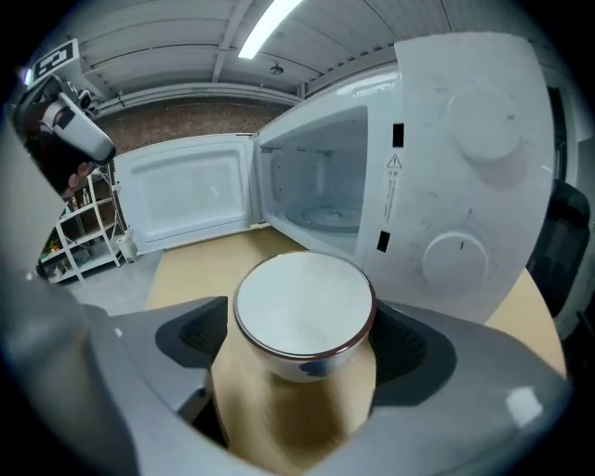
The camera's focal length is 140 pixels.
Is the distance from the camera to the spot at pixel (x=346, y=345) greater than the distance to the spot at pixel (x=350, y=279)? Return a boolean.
False
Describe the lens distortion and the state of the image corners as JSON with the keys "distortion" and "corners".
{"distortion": "strong fisheye", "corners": "dark"}
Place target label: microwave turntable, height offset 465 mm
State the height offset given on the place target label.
465 mm
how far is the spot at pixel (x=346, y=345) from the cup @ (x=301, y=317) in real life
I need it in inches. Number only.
0.9
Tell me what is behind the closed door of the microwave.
The microwave door is actually open, showing a turntable inside.
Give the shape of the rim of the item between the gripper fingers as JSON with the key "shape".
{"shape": "round"}
